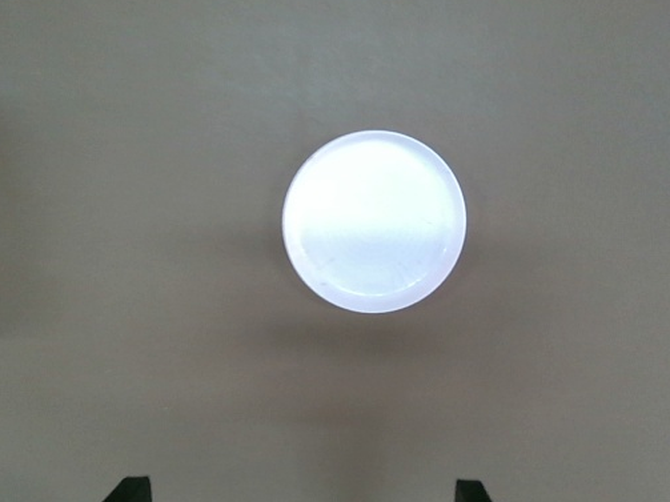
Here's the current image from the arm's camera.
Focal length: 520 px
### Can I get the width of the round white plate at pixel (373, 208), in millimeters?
about 183 mm

